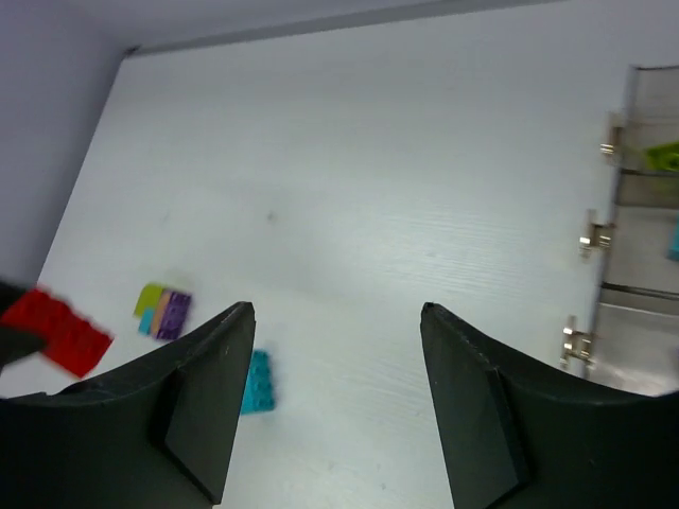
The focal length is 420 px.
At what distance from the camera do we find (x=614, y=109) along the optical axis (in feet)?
1.134

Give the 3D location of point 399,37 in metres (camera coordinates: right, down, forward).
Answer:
(0.073, -0.248, 0.479)

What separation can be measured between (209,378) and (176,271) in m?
0.487

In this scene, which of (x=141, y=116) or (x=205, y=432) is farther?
(x=141, y=116)

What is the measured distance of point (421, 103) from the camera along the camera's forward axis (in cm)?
44.0

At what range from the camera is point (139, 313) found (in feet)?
1.716

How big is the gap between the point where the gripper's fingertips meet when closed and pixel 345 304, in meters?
0.274

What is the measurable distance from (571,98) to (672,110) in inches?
2.91

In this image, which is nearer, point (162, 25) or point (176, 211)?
point (176, 211)

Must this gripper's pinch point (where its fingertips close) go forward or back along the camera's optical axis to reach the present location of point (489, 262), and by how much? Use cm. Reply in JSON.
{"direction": "forward", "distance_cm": 21.4}

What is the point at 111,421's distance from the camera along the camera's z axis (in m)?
0.061

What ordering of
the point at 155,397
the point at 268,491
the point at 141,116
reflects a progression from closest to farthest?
the point at 155,397 → the point at 268,491 → the point at 141,116

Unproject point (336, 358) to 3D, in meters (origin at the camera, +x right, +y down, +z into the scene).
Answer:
(0.001, 0.104, 0.409)

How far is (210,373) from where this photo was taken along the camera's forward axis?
104mm

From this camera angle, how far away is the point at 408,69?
460 mm

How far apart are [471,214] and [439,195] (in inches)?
1.48

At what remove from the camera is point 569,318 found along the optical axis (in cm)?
32.2

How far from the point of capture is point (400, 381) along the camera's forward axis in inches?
14.69

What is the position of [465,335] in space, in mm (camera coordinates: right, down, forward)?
(33, 21, 107)

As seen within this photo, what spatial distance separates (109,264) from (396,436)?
50.2 cm

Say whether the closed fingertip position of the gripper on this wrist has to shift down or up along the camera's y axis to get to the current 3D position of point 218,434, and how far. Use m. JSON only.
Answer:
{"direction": "down", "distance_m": 0.027}

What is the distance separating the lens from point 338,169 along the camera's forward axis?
1.542 feet

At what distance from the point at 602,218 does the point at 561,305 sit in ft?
0.251

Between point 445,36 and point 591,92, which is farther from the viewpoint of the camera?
point 445,36

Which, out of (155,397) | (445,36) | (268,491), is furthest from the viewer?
(445,36)

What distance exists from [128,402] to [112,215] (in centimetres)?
68.7

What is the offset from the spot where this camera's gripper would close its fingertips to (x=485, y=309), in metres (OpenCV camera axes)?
(0.127, 0.027, 0.206)
